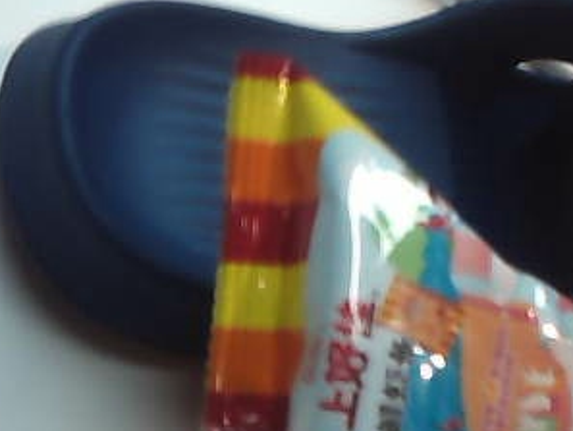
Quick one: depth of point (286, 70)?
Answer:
0.161 m
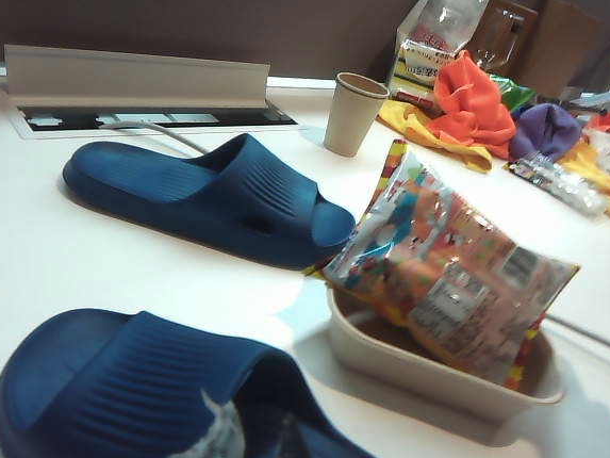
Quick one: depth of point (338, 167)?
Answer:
0.671 m
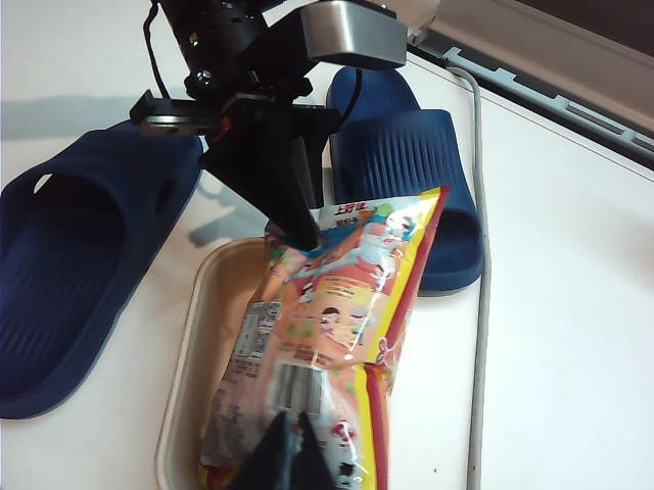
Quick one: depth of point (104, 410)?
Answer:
0.318 m
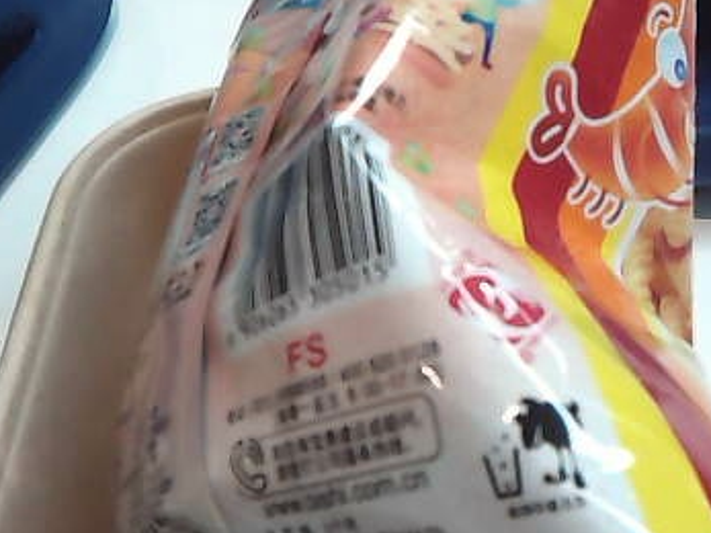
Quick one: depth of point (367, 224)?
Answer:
0.110 m
